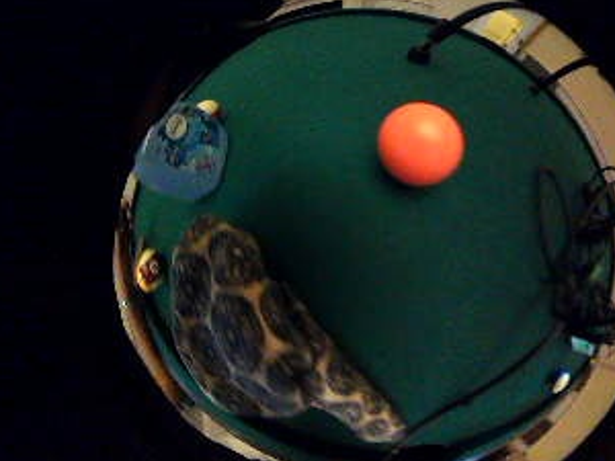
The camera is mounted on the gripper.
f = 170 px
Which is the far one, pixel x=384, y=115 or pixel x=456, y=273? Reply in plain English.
Between pixel x=384, y=115 and pixel x=456, y=273, the one lying at greater depth is pixel x=384, y=115.
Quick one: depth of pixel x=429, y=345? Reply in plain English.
The distance from the camera to pixel x=429, y=345 comes out to 9.0 centimetres.
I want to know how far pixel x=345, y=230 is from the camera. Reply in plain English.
Pixel x=345, y=230 is at a depth of 13.0 centimetres.
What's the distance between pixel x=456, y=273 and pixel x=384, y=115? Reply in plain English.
As the crow flies, pixel x=456, y=273 to pixel x=384, y=115 is 15.9 centimetres.
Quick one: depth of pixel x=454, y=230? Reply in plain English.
Pixel x=454, y=230 sits 9.3 centimetres from the camera.
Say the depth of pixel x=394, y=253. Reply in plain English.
Looking through the camera, pixel x=394, y=253 is about 11.2 centimetres away.
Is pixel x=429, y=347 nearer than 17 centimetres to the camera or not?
Yes.
